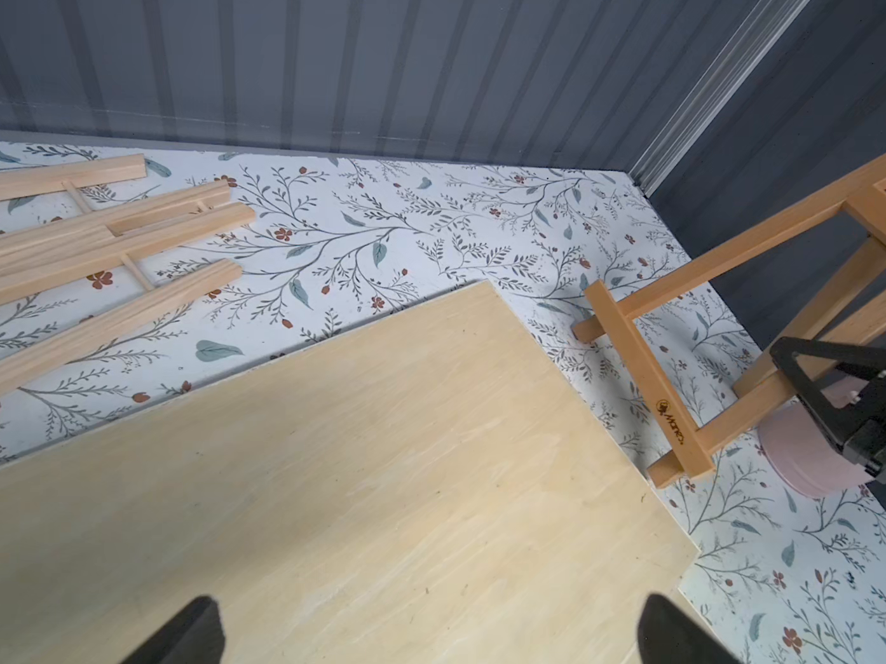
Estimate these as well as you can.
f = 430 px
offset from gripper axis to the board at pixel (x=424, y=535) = 0.1 cm left, 14.0 cm down
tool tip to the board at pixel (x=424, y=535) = 21.0 cm
